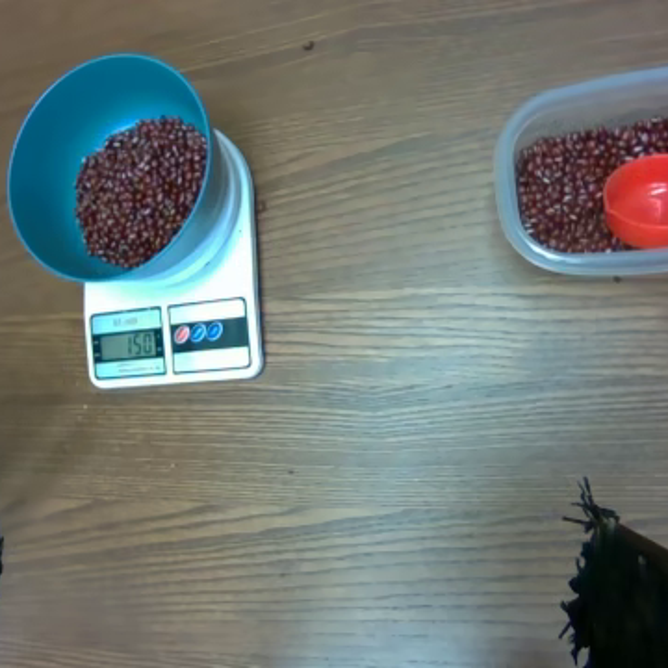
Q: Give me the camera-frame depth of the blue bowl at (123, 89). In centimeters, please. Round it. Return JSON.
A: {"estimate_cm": 46}
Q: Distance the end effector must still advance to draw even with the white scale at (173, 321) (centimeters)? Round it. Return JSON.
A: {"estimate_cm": 37}
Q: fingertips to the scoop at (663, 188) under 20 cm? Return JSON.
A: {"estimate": false}
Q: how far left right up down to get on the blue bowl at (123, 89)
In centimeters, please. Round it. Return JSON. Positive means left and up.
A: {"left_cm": 13, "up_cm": 5}
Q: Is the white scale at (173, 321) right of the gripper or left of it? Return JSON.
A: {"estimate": "left"}
